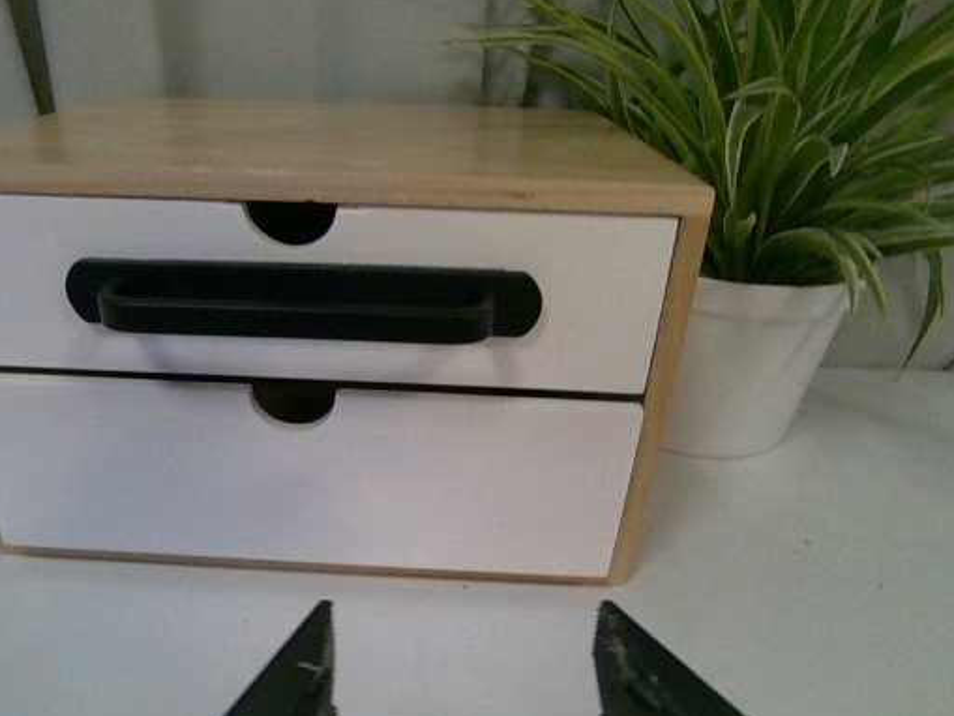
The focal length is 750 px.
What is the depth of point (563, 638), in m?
0.367
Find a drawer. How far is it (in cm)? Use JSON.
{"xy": [585, 293], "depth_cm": 31.3}
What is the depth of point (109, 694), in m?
0.333
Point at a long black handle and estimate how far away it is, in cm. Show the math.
Position in the image: (295, 300)
Endpoints: (67, 294), (539, 309)
Size in the image = sqrt((539 - 67)^2 + (309 - 294)^2) = 472 px
Physical size ≈ 20.3 cm
Depth = focal length * physical size / size in the image = 750 * 20.3 / 472 = 32.3 cm
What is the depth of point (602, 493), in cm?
36.1
